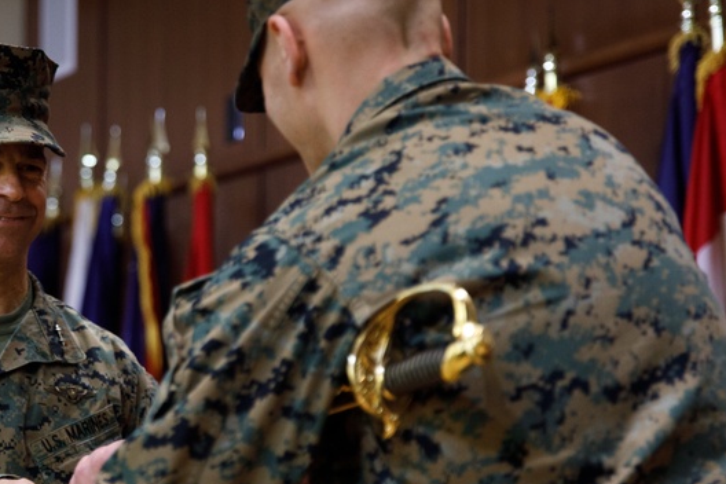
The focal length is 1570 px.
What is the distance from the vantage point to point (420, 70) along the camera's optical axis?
5.46 feet

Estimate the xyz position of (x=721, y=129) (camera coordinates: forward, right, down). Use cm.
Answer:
(365, 81, -25)

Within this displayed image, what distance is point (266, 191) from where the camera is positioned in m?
5.27

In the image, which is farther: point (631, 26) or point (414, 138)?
point (631, 26)

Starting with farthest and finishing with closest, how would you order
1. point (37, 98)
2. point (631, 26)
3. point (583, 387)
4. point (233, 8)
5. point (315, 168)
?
point (233, 8) → point (631, 26) → point (37, 98) → point (315, 168) → point (583, 387)

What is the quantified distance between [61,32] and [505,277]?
200 inches

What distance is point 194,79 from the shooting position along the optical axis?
5.67 metres

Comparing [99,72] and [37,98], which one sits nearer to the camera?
[37,98]

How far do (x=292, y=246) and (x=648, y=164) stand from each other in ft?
8.68

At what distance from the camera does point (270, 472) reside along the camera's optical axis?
4.88 feet

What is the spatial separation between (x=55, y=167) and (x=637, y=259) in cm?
474

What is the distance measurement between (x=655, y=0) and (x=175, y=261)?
2.10 m

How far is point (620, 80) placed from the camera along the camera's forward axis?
4.13 meters

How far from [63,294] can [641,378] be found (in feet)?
14.1

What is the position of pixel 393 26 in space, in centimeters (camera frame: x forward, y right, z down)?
(169, 3, -23)

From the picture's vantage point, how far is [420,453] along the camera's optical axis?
147 cm

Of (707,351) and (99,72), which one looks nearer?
(707,351)

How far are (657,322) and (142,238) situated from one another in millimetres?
3834

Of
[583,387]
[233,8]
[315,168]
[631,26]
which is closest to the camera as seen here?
[583,387]

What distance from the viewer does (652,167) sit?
402 cm

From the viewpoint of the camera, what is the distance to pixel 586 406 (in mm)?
1463

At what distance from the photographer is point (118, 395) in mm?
2357

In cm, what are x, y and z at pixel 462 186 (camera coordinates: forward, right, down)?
(153, 10, -5)
